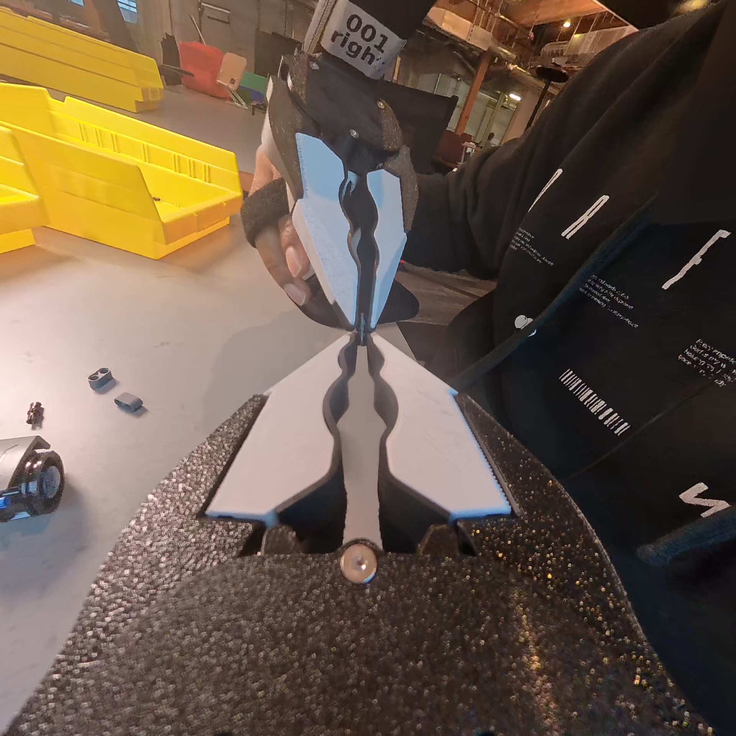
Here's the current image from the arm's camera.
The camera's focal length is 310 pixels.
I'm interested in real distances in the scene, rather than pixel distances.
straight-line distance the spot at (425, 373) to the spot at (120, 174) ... 38.5 cm
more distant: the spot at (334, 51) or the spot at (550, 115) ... The spot at (550, 115)
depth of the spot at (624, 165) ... 21.3 cm
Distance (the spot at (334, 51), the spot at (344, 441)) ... 24.8 cm
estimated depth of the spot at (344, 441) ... 24.5 cm
